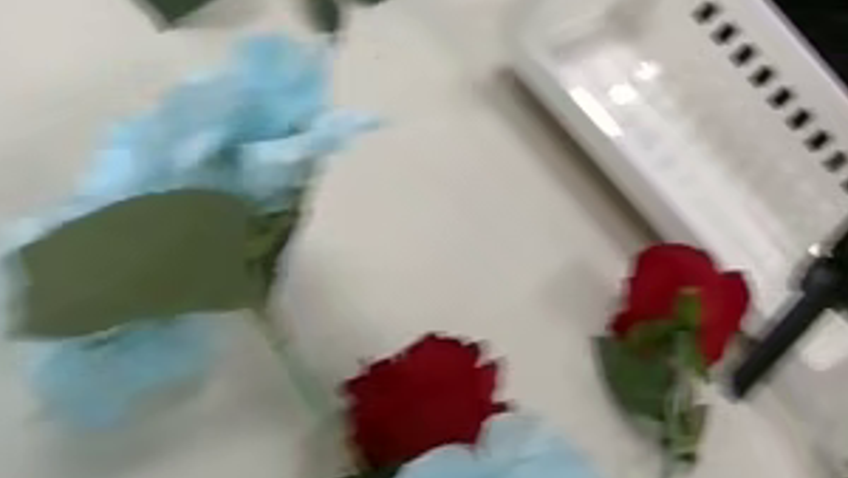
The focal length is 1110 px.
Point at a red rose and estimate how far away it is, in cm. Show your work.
Pixel: (422, 397)
Endpoints: (351, 418), (498, 375)
Span in the image = sqrt((498 - 351)^2 + (418 - 375)^2) = 153 px
Actual span: about 7.0 cm
Depth = focal length * actual span / span in the image = 1110 * 7.0 / 153 = 50.8 cm
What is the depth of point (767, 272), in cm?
90.1
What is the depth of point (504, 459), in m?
0.423
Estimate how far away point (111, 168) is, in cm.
38.5
